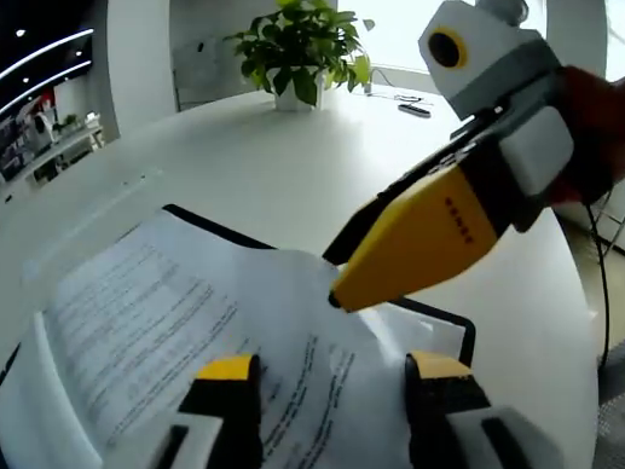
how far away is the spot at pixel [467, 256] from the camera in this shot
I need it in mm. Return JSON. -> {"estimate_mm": 61}
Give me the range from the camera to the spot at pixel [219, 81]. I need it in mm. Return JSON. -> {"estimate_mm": 2466}
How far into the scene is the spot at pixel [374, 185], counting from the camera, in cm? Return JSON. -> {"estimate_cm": 28.1}
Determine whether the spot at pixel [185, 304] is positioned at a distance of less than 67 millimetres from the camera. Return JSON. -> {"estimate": false}
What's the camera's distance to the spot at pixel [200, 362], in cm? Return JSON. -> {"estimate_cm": 11.7}
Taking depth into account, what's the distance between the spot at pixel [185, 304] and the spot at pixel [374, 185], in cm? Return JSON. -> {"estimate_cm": 22.7}
